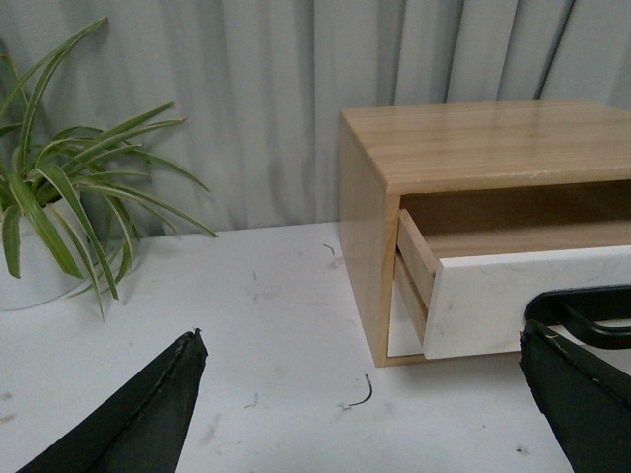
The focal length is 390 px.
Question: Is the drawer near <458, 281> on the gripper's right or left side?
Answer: right

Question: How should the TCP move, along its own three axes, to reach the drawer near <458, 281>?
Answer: 3.0in right, 2.7in down, 4.5in forward

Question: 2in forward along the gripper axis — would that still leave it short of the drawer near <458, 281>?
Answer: yes

